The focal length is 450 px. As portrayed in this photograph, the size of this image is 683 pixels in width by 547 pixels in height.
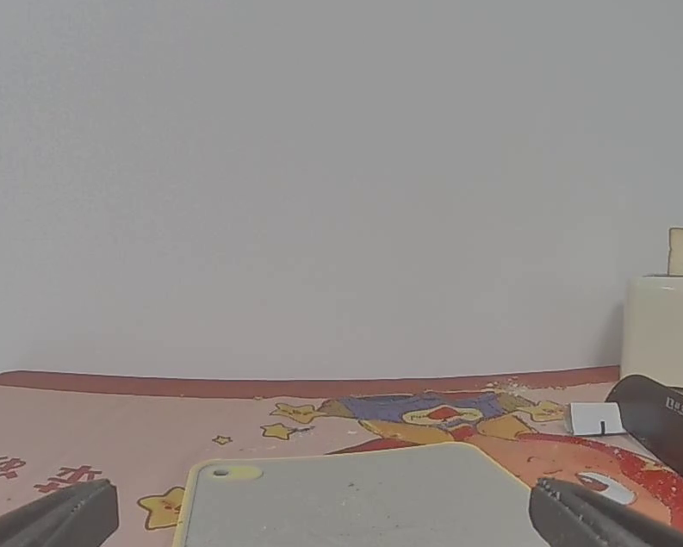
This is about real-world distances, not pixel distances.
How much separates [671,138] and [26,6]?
1.211m

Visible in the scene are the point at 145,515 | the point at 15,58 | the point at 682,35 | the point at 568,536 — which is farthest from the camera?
the point at 682,35

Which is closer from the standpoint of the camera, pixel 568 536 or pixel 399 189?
pixel 568 536

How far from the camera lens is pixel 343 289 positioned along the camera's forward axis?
2.208 feet

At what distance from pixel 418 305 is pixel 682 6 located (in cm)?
84.2

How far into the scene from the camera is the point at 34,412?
451 mm

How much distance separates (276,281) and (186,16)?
0.463 meters

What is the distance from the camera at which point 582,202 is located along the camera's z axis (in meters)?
0.701

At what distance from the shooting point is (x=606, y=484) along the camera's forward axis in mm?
309

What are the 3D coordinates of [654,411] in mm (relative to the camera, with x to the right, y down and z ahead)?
(291, 127, 360)

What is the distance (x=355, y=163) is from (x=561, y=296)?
1.302ft

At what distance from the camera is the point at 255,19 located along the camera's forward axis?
65.8 centimetres

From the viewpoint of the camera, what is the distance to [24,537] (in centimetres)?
6.3

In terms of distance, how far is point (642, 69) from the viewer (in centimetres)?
71.0

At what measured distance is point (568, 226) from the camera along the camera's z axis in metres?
0.699

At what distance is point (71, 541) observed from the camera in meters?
0.074

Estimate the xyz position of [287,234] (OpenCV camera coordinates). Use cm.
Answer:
(-8.1, -5.8, 66.7)

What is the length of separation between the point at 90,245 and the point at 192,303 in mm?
194

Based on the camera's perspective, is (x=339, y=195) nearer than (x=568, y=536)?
No

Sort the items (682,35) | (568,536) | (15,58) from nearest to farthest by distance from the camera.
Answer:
(568,536), (15,58), (682,35)

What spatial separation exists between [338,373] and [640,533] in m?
0.618

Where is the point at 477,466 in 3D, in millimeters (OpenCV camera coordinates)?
(118, 165, 361)

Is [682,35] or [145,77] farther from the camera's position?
[682,35]
